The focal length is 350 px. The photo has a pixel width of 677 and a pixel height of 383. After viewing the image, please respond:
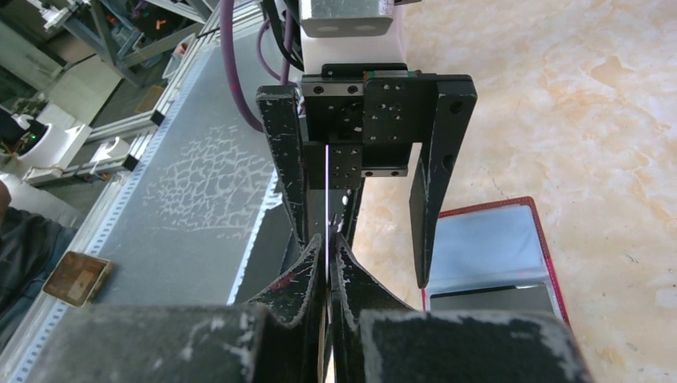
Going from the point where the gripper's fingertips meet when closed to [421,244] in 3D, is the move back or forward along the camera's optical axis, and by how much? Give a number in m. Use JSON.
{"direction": "forward", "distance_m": 0.064}

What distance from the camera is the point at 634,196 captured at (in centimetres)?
26.5

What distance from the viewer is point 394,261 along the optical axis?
332mm

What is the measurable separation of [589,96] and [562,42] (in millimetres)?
87

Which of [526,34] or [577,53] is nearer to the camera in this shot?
[577,53]

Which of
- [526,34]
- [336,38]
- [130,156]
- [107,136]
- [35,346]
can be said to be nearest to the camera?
[336,38]

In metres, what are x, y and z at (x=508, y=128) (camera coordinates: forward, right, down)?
(0.349, 0.173, -0.066)

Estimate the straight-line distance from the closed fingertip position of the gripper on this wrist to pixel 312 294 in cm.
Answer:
6.4

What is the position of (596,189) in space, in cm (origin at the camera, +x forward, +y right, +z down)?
(28.0, 21.1, -0.4)

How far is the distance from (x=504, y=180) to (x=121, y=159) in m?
0.699

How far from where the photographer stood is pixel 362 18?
15.0cm

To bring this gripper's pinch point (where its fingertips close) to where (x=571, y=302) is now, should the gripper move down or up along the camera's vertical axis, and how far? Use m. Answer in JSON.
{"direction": "down", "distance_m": 0.058}

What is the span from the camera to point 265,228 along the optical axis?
1.403 feet

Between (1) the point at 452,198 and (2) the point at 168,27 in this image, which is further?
(2) the point at 168,27

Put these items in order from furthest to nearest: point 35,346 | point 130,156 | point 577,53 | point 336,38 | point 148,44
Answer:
point 148,44 > point 130,156 > point 35,346 > point 577,53 > point 336,38

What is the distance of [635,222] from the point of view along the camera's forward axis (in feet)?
0.839

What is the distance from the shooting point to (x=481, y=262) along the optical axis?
0.925 ft

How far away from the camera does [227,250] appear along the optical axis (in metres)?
0.440

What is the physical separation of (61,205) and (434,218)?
113.4 cm

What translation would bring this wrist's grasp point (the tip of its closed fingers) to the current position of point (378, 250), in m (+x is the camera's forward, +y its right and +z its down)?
(0.199, 0.043, 0.036)

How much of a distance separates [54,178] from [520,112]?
38.28 inches

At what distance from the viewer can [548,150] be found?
31.7 centimetres

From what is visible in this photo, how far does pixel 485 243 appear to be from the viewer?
0.289m

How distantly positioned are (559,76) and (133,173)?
2.360 ft

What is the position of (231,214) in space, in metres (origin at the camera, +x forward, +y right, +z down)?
(0.474, -0.147, 0.028)

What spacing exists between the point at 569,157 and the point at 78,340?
1.177ft

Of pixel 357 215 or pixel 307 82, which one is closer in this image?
pixel 307 82
